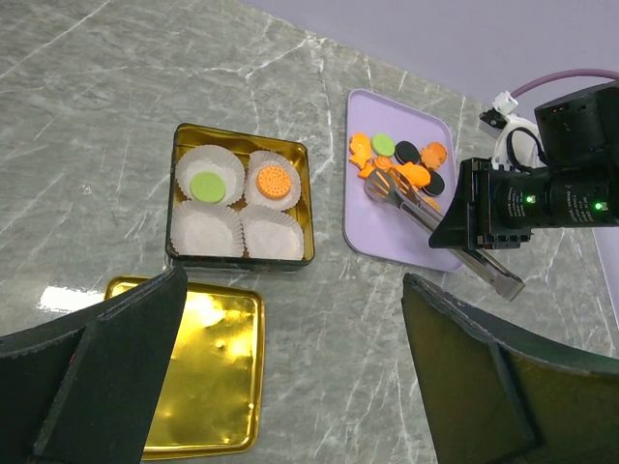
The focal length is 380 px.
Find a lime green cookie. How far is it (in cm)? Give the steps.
Pixel: (207, 186)
Edge pixels: (190, 187), (224, 187)
Size in pixels = 224 − 190 = 34 px
Real size ≈ 4.3 cm
Distance from the camera = focal length × real size ÷ size in pixels = 380 × 4.3 ÷ 34 = 48.1 cm
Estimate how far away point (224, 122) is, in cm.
54.1
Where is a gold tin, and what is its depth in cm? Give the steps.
Pixel: (190, 135)
Edge pixels: (170, 194), (311, 202)
Size in pixels = √((311 − 170)² + (202 − 194)²) = 141 px
Real size ≈ 17.4 cm
Distance from the camera = focal length × real size ÷ size in pixels = 380 × 17.4 ÷ 141 = 46.9 cm
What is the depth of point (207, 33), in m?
0.585
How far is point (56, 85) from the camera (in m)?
0.464
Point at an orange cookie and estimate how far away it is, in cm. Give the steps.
Pixel: (274, 183)
Edge pixels: (261, 169), (286, 195)
Size in pixels = √((286 − 261)² + (195 − 169)²) = 36 px
Real size ≈ 4.8 cm
Distance from the camera = focal length × real size ÷ size in pixels = 380 × 4.8 ÷ 36 = 50.7 cm
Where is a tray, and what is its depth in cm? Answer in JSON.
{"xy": [207, 413], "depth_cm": 40.2}
